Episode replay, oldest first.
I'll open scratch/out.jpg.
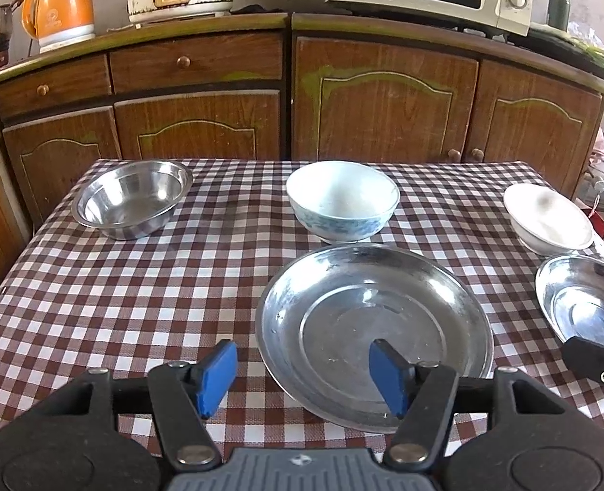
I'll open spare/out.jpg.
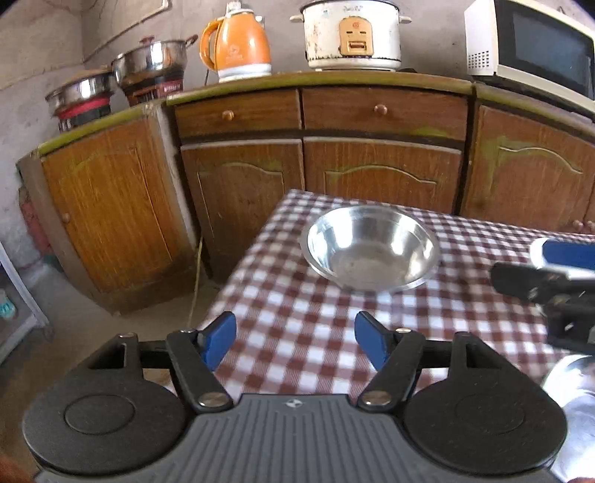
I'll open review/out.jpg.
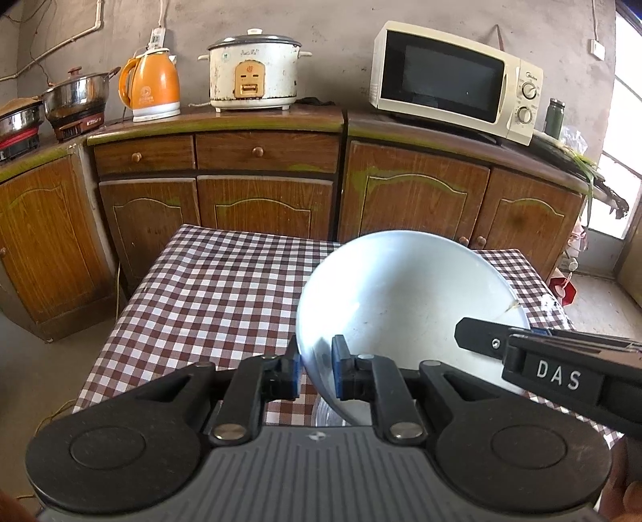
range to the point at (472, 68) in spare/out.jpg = 0.574 metres
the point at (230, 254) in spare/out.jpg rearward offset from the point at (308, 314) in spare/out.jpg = 0.617 metres
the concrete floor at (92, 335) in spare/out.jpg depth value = 0.830 metres
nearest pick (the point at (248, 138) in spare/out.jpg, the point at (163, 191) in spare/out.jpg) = the point at (248, 138) in spare/out.jpg
